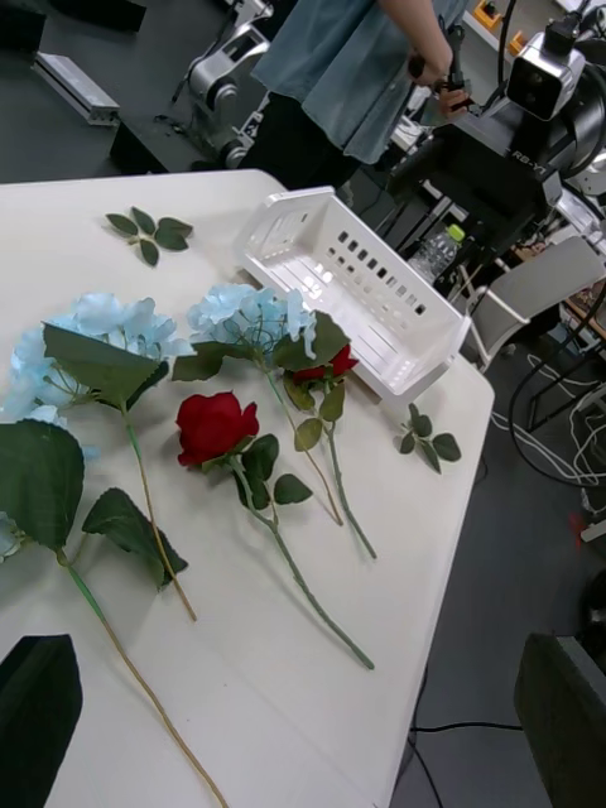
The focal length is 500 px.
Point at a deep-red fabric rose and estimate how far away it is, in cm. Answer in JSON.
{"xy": [205, 427], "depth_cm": 47.3}
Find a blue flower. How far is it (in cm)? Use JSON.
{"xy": [230, 312], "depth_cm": 55.7}
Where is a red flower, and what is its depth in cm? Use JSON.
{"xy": [344, 360], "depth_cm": 65.4}
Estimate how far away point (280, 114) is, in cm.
132.7
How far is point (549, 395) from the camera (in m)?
3.591
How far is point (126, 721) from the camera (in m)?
0.333
